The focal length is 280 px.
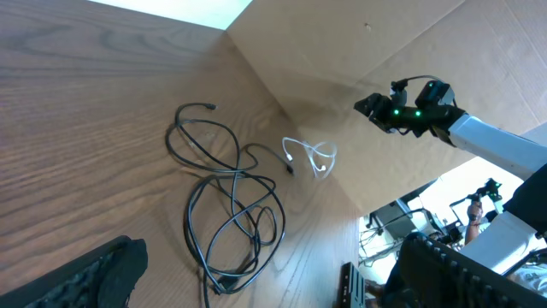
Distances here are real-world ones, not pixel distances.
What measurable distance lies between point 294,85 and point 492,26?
569mm

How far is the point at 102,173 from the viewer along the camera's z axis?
326mm

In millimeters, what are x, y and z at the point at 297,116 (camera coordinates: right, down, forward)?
(75, -132, 969)

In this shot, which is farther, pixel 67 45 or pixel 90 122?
pixel 67 45

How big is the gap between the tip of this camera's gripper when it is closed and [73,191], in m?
0.287

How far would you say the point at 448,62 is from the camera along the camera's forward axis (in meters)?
0.793

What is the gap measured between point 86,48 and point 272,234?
0.430 metres

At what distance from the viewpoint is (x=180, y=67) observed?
0.597m

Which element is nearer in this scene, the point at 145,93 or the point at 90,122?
the point at 90,122

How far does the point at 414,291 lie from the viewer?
92mm

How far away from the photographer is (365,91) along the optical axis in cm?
88.2

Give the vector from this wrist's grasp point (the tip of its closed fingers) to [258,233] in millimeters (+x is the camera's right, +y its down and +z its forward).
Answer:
(-29, 103, 391)

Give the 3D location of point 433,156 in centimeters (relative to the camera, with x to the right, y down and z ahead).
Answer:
(50.9, 0.5, 88.7)

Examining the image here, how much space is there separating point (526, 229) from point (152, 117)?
58.9 cm

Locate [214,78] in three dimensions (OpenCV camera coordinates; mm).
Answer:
(-151, -191, 694)

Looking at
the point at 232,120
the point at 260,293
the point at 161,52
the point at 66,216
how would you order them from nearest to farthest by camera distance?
the point at 66,216 < the point at 260,293 < the point at 161,52 < the point at 232,120

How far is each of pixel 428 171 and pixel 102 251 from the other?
3.269 feet

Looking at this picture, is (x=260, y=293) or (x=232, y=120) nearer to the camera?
(x=260, y=293)

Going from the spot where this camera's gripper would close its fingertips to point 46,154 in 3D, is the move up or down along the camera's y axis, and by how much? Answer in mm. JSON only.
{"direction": "up", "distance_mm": 34}

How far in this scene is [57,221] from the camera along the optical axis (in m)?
0.263

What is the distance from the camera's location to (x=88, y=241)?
27.4 centimetres

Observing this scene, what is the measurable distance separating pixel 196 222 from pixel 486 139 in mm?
530

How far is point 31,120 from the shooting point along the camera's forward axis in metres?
0.295

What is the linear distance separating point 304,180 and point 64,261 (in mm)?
597

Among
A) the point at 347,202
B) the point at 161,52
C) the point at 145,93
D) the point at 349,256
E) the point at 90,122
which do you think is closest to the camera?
the point at 90,122

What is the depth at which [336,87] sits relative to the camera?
90.2 centimetres

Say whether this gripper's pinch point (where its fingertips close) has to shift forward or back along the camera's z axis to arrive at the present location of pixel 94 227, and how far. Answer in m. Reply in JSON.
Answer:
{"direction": "forward", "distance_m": 0.191}
